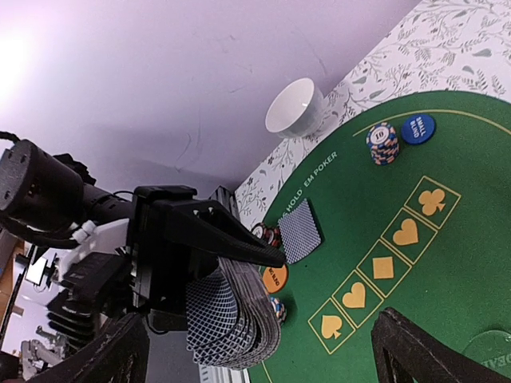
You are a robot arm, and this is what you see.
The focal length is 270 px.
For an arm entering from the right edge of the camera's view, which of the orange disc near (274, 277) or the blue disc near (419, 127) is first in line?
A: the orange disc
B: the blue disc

B

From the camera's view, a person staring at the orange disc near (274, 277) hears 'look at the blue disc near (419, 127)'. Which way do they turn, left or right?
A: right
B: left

A

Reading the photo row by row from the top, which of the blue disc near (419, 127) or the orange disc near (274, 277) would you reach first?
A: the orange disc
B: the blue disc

B

